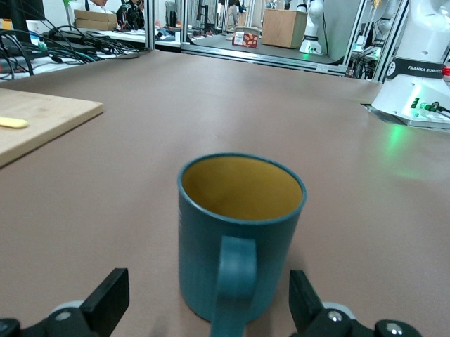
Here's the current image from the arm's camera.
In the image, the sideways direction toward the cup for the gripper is right.
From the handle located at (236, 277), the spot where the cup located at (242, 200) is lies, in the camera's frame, 0.8 centimeters to the right, 2.6 centimeters up and 9.0 centimeters forward.
